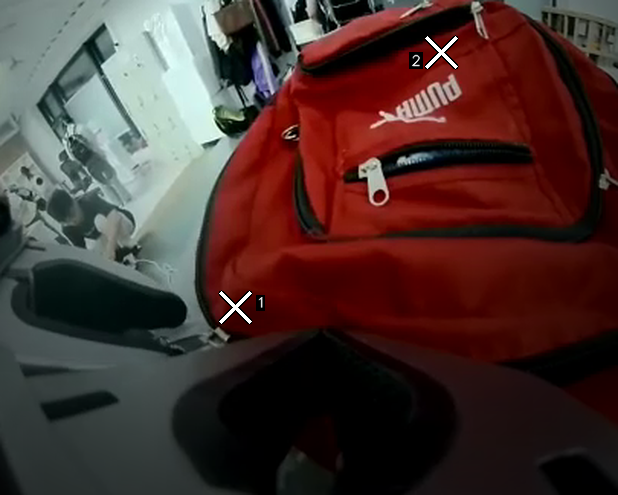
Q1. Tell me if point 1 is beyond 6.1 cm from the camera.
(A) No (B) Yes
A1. B

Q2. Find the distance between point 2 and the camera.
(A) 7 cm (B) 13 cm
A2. B

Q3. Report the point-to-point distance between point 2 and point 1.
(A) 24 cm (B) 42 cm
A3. A

